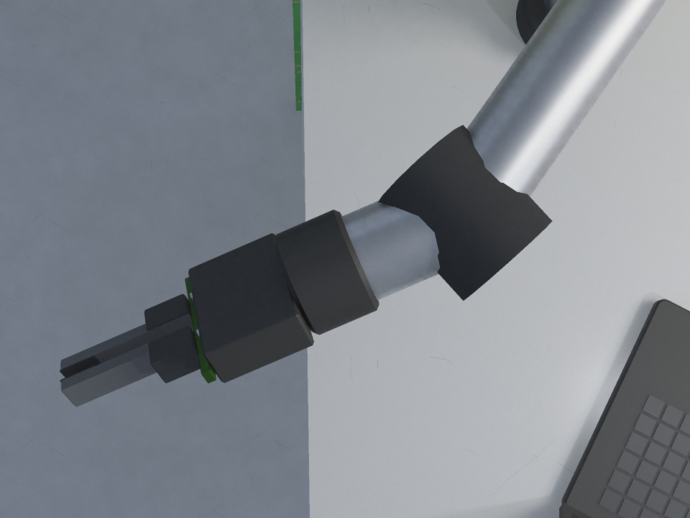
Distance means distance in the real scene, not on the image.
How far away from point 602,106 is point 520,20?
0.116 metres

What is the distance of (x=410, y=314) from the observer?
2.969 ft

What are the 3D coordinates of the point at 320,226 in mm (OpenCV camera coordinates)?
(-15, -20, 582)

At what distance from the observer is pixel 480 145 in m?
0.579

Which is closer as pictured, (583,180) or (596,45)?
(596,45)

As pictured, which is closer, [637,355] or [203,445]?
[637,355]

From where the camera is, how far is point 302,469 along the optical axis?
162.7cm

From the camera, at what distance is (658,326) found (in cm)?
90.0

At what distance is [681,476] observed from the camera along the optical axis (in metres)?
0.880

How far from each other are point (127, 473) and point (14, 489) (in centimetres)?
18.8

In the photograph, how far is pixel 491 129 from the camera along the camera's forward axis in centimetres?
58.0

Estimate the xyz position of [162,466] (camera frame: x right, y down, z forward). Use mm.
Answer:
(-307, 348, 1618)

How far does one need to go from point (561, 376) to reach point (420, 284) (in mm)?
157

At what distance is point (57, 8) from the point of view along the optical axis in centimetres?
172.7

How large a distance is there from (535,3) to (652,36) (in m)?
0.131

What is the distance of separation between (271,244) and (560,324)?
1.286 ft

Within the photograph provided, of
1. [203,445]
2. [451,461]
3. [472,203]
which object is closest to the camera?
[472,203]

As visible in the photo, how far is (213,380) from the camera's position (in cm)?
57.7

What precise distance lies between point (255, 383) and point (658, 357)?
87.9 centimetres

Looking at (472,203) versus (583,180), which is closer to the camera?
(472,203)

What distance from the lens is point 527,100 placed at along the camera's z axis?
1.895 ft

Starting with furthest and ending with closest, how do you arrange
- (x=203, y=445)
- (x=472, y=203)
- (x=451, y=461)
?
(x=203, y=445), (x=451, y=461), (x=472, y=203)

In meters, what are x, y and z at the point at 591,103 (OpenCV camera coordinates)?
(0.151, -0.095, 0.592)
